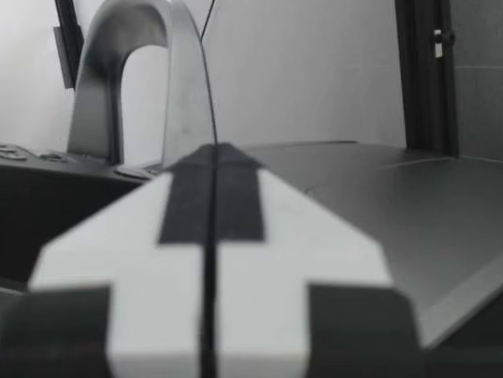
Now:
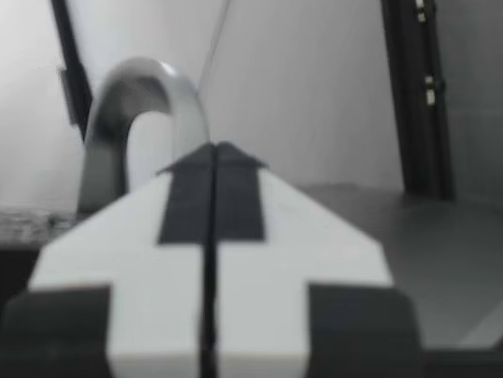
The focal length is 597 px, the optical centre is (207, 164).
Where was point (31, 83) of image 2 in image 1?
[25, 41]
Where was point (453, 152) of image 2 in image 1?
[459, 108]
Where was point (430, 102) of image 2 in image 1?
[438, 56]
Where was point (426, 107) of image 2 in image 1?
[434, 61]
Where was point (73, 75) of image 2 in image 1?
[68, 33]
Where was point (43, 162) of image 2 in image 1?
[36, 123]
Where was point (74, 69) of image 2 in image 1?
[70, 27]
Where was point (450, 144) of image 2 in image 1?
[456, 100]
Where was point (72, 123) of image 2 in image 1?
[66, 83]
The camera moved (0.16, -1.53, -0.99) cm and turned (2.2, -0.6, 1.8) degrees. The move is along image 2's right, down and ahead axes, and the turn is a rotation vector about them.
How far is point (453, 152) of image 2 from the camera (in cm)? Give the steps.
Same point in image 1: (459, 108)
Lens distortion: small
With the camera's turn undone = (459, 108) rotated by (-2.2, 0.6, -1.8) degrees = (464, 123)
Parallax in y = 123 − 152 = -29 px
Pixels from centre = 123 − 164 = -41 px
Depth = (focal length × move down − pixels from centre × move ahead) ÷ parallax = (597 × (-1.53) − (-41) × (-0.99)) ÷ (-29) = (-913.41 − 40.59) ÷ (-29) = -954 ÷ (-29) = 32.9 cm
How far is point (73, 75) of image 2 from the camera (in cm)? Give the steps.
Same point in image 1: (68, 33)
Lens distortion: small
With the camera's turn undone = (68, 33) rotated by (-2.2, 0.6, -1.8) degrees = (72, 61)
Parallax in y = 61 − 75 = -14 px
Pixels from centre = 61 − 164 = -103 px
Depth = (focal length × move down − pixels from centre × move ahead) ÷ parallax = (597 × (-1.53) − (-103) × (-0.99)) ÷ (-14) = (-913.41 − 101.97) ÷ (-14) = -1015.38 ÷ (-14) = 72.5 cm
